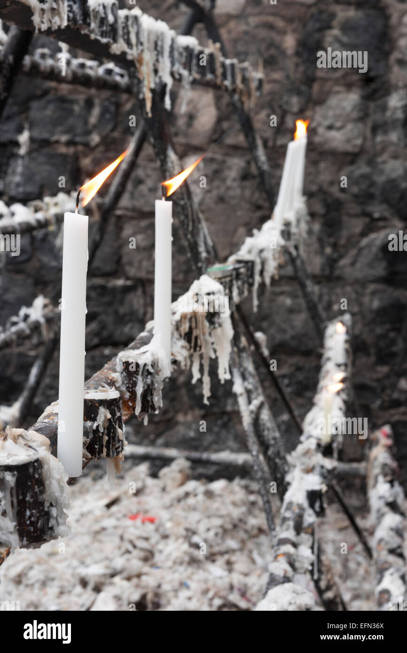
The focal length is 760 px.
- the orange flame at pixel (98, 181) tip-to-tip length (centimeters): 6.2
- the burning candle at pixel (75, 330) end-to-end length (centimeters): 24.7
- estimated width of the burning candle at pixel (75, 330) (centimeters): 1.8
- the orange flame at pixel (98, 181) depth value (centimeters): 67.9
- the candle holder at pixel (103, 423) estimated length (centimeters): 6.2
